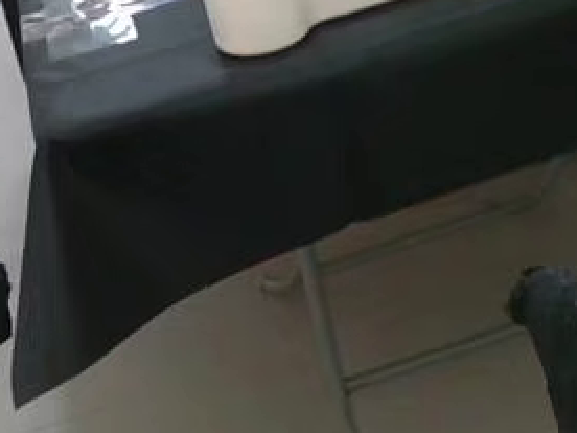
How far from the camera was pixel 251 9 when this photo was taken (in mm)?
438

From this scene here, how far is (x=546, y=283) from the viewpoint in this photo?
10.1 cm

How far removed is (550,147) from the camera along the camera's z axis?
502 mm

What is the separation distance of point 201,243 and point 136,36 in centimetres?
14.0

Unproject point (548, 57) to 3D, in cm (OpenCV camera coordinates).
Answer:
(14.0, -8.6, 46.8)

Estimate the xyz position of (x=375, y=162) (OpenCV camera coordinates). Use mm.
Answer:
(47, -30, 472)

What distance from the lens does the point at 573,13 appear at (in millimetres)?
459

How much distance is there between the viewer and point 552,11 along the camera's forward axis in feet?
1.496

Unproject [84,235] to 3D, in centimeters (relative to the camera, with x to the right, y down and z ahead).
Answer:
(-10.6, 1.0, 43.7)

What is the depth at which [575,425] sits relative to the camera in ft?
0.308

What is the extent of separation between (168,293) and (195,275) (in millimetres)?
18

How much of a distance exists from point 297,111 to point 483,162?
119mm

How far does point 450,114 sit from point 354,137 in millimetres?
55

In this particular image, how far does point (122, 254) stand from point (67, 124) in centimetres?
7.5

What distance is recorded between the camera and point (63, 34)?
1.766ft

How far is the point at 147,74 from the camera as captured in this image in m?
0.461

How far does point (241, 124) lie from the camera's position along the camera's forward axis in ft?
1.444
